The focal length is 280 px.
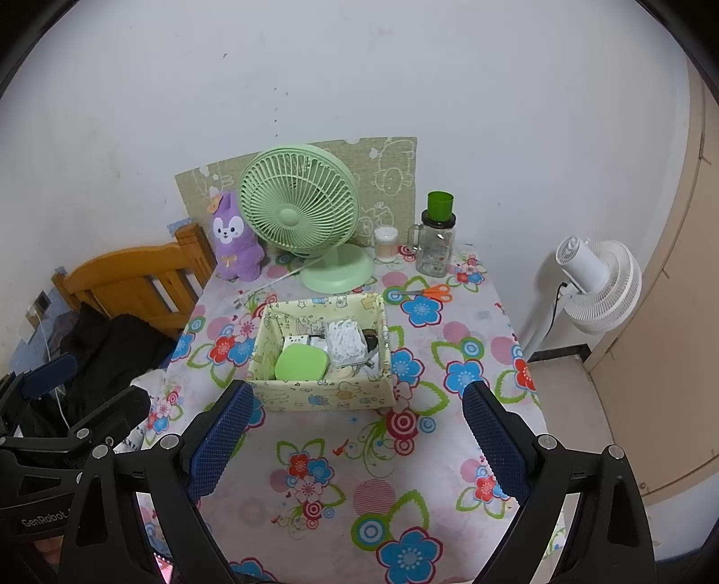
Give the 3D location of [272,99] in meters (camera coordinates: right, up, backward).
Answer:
(-0.177, 0.436, -0.437)

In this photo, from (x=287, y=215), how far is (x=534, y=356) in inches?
52.46

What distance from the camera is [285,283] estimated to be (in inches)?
24.92

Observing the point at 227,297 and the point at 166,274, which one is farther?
the point at 166,274

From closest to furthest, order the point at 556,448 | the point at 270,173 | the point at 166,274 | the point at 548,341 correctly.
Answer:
the point at 556,448 < the point at 270,173 < the point at 166,274 < the point at 548,341

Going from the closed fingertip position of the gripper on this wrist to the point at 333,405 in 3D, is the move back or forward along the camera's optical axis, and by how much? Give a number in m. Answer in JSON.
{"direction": "forward", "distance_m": 0.254}

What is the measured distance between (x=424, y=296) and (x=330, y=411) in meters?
0.303

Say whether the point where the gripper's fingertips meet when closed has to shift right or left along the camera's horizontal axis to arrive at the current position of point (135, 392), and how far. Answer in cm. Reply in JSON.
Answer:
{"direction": "left", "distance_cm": 11.0}

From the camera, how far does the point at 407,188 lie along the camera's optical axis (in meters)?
0.601

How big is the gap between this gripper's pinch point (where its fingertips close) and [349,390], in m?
0.230

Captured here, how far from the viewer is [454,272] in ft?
2.011

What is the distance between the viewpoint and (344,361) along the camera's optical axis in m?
0.408

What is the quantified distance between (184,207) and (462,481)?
2.787 ft

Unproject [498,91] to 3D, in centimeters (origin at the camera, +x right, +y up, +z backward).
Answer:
(30.8, 47.3, -40.6)

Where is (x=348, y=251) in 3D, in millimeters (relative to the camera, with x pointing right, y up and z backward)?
(-21, 136, -659)

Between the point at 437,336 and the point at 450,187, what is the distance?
0.364 meters

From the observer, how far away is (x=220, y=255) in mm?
606

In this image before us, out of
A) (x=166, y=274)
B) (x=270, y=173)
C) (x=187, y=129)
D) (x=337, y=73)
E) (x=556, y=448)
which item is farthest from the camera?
(x=166, y=274)

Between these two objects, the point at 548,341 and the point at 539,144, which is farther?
the point at 548,341

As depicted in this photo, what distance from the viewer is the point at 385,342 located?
37.2 centimetres

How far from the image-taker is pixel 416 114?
0.472m

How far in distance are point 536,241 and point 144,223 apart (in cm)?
117.3

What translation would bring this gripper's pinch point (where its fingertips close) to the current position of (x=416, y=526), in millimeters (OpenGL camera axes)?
(77, -252, -144)

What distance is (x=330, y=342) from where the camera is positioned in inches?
16.85

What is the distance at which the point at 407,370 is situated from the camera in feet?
1.470

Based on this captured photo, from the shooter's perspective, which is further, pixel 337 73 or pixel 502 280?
pixel 502 280

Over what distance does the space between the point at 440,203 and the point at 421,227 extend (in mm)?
77
